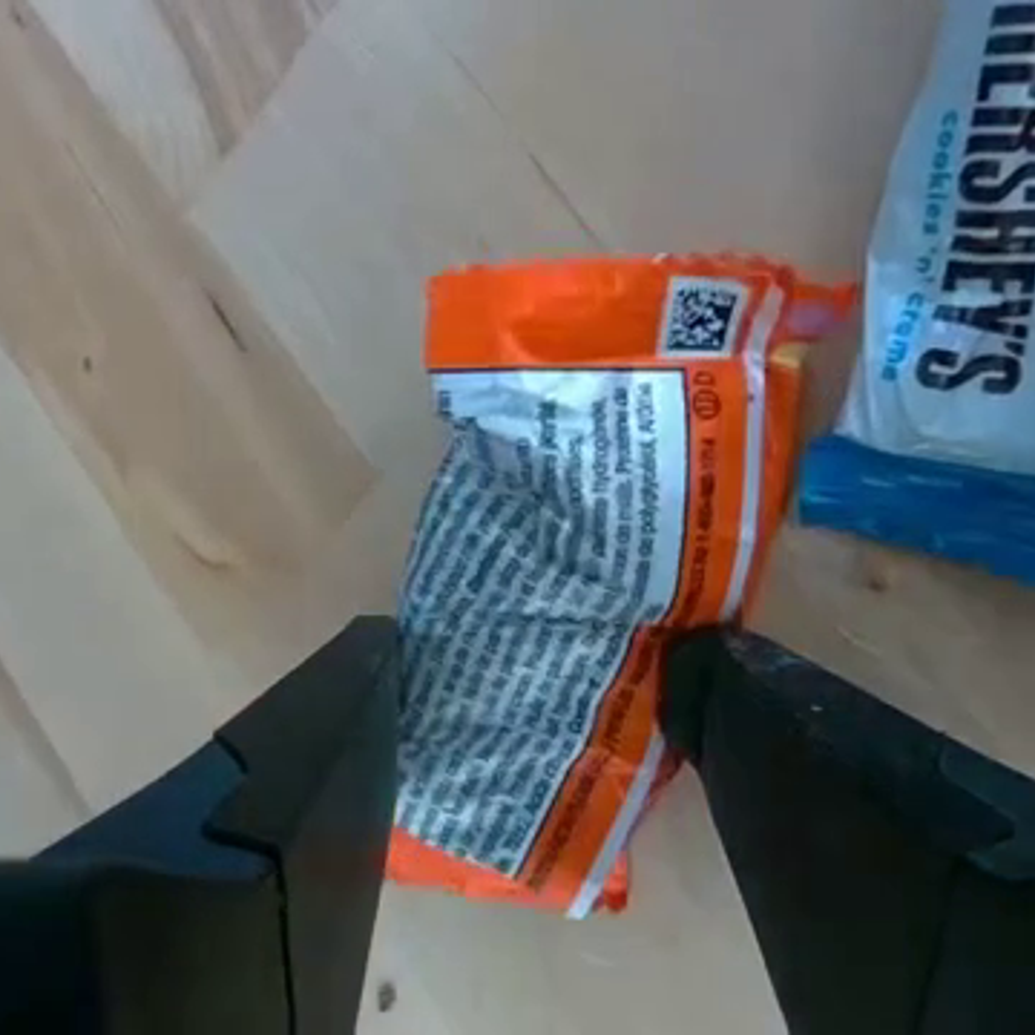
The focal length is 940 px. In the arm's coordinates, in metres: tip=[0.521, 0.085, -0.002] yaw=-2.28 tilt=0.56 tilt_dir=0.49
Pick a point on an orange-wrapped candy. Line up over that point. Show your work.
Orange-wrapped candy: pixel (559, 547)
Going straight down, the gripper lands at: (571, 669)
Offset right in the image ≈ 0.006 m
Offset up in the image ≈ 0.018 m
Image right, in the arm's axes = (cos(yaw), sin(yaw)) = (cos(-2.28), sin(-2.28)) = (-0.651, -0.759)
Image up, in the arm's axes = (-sin(yaw), cos(yaw)) = (0.759, -0.651)
Move = offset right × image right + offset up × image up = 0.006 × (-0.651, -0.759) + 0.018 × (0.759, -0.651) = (0.010, -0.016) m
Target = tip + move = (0.521, 0.085) + (0.010, -0.016) = (0.531, 0.069) m
Length of the move = √(0.010² + (-0.016)²) = 0.019 m
Lined up before the move (within 0.02 m)? 0.019 < 0.02, so yes
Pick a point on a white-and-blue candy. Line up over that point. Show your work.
White-and-blue candy: pixel (1022, 274)
Going straight down, the gripper lands at: (571, 669)
Offset right in the image ≈ 0.043 m
Offset up in the image ≈ 0.042 m
Image right, in the arm's axes = (cos(yaw), sin(yaw)) = (cos(-2.28), sin(-2.28)) = (-0.651, -0.759)
Image up, in the arm's axes = (-sin(yaw), cos(yaw)) = (0.759, -0.651)
Move = offset right × image right + offset up × image up = 0.043 × (-0.651, -0.759) + 0.042 × (0.759, -0.651) = (0.004, -0.060) m
Target = tip + move = (0.521, 0.085) + (0.004, -0.060) = (0.525, 0.025) m
Length of the move = √(0.004² + (-0.060)²) = 0.060 m
Lined up before the move (within 0.02 m)? 0.060 ≥ 0.02, so no
